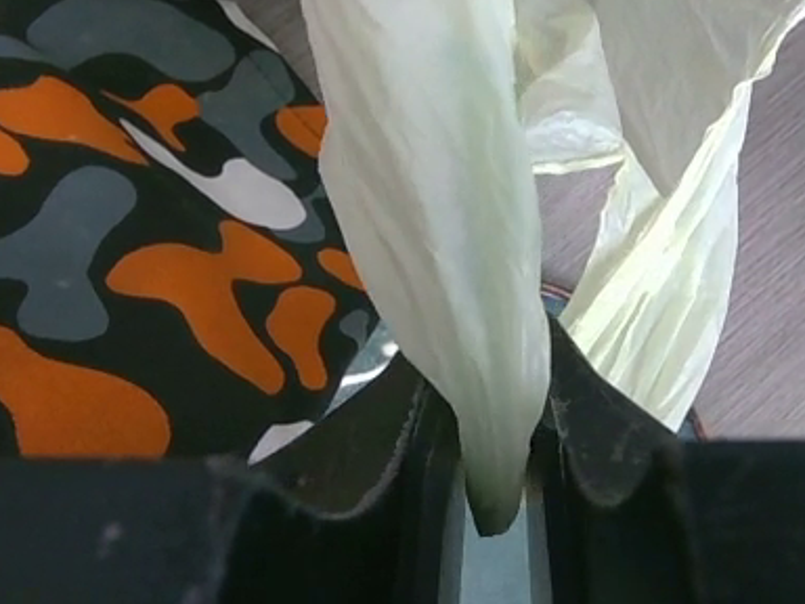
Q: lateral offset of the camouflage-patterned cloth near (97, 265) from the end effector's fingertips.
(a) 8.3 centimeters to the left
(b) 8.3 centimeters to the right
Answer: a
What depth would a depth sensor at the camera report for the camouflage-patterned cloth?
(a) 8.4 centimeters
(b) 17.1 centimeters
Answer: b
